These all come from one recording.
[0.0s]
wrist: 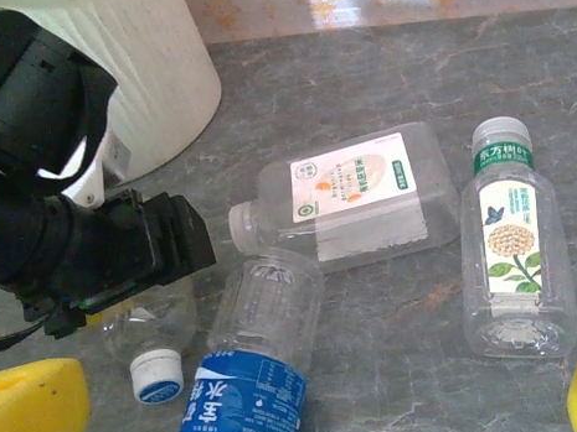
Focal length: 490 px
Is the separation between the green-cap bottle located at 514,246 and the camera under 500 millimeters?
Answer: Yep
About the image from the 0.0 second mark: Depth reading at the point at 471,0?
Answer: Roughly 497 millimeters
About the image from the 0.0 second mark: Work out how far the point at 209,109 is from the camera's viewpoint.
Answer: Roughly 533 millimeters
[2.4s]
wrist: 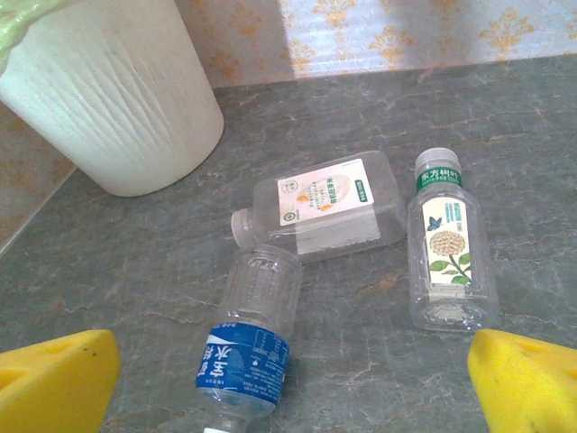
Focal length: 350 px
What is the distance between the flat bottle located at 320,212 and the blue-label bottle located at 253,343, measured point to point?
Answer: Roughly 127 millimeters
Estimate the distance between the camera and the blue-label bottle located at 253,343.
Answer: Roughly 251 millimeters
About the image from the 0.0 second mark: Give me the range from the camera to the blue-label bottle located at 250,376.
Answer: Roughly 264 millimeters
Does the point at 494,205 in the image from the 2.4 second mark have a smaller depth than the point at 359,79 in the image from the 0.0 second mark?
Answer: Yep
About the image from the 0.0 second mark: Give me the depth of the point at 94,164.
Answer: Roughly 297 millimeters
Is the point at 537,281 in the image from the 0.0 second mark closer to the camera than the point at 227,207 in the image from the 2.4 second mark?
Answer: Yep
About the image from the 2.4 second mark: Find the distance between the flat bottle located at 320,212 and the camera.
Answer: Roughly 319 millimeters
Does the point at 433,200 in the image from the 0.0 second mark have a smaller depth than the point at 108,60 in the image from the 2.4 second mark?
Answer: Yep
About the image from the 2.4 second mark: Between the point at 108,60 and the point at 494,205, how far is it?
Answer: Roughly 410 millimeters
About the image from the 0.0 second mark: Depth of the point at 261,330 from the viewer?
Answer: Roughly 282 millimeters
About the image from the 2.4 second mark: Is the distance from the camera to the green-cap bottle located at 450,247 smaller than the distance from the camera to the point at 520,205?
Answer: Yep
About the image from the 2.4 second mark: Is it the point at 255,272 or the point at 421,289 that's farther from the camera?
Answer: The point at 255,272
